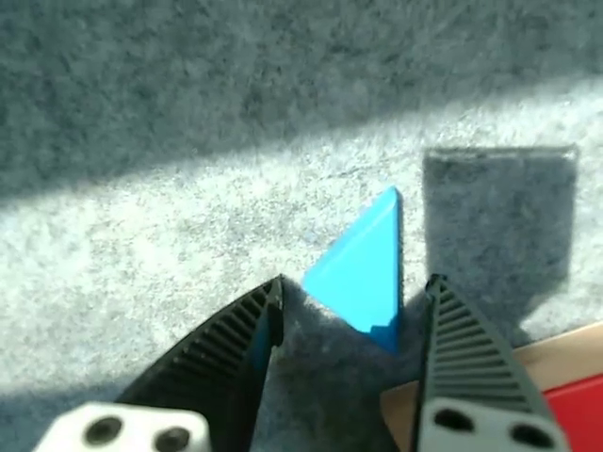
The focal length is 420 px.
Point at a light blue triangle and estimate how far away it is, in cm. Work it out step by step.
Pixel: (354, 278)
Opposite edges: (308, 271), (398, 270)
Size in pixels = sqrt((398 - 308)^2 + (271 - 270)^2) = 90 px
Actual size ≈ 2.4 cm
Depth = focal length * actual size / size in pixels = 420 * 2.4 / 90 = 11.2 cm
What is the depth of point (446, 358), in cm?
9.1
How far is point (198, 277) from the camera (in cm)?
12.0
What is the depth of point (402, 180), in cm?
10.6
